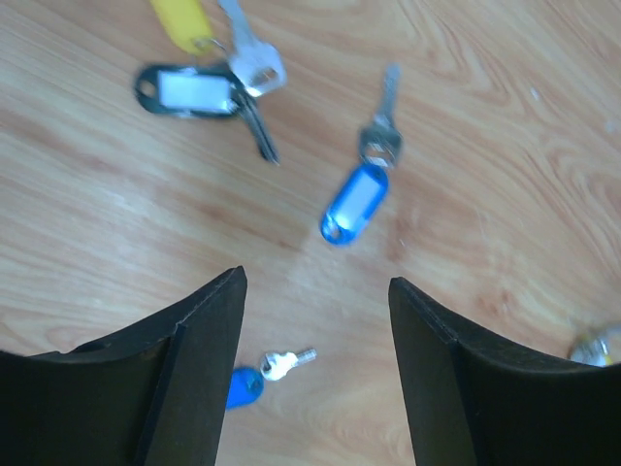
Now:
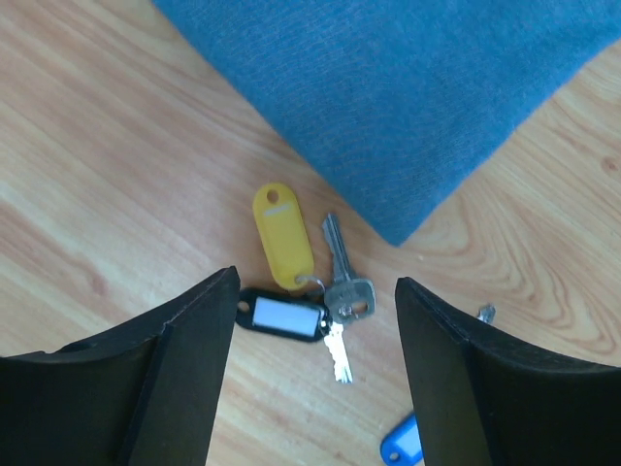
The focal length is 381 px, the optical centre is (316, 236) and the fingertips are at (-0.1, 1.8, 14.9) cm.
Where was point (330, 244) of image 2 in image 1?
[227, 9]
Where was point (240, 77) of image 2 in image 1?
out of view
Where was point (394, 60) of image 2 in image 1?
out of view
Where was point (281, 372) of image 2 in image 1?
[205, 161]
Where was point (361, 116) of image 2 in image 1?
out of view
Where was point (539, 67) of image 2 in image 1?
out of view
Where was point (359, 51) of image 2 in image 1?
out of view
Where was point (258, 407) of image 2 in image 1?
[189, 203]
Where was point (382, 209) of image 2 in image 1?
out of view
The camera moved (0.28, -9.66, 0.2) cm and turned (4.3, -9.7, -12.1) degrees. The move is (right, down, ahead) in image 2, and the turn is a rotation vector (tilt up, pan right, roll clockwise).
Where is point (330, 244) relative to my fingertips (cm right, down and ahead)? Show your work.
Same point in image 1: (227, 9)
Lens distortion: small
Without the rotation = (227, 9) rotated by (-4.3, 9.7, 12.1) degrees = (338, 43)
Parallax in y = 43 - 244 = -201 px
Pixels from centre = 43 - 236 = -193 px
Depth = (focal length * move down - pixels from centre * move ahead) / parallax = (381 * (-9.66) - (-193) * 0.2) / (-201) = (-3680.46 - (-38.6)) / (-201) = -3641.86 / (-201) = 18.1 cm
Right of the camera = (x - centre x) * depth / focal length = (330 - 316) * 18.1 / 381 = 0.7 cm
Down from the camera = (y - centre y) * depth / focal length = (244 - 236) * 18.1 / 381 = 0.4 cm
From the fingertips = (right, down, depth) - fingertips = (0.7, 0.4, 18.1) - (-0.1, 1.8, 14.9) = (0.8, -1.4, 3.2) cm
Between the fingers? no
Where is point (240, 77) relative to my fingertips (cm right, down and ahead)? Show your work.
Same point in image 1: out of view, so can't triangulate
Estimated depth ~ 15.0 cm
Right of the camera = (x - centre x) * depth / focal length = (240 - 316) * 15.0 / 381 = -3.0 cm
Down from the camera = (y - centre y) * depth / focal length = (77 - 236) * 15.0 / 381 = -6.3 cm
From the fingertips = (right, down, depth) - fingertips = (-3.0, -6.3, 15.0) - (-0.1, 1.8, 14.9) = (-2.9, -8.1, 0.1) cm
Between the fingers? no
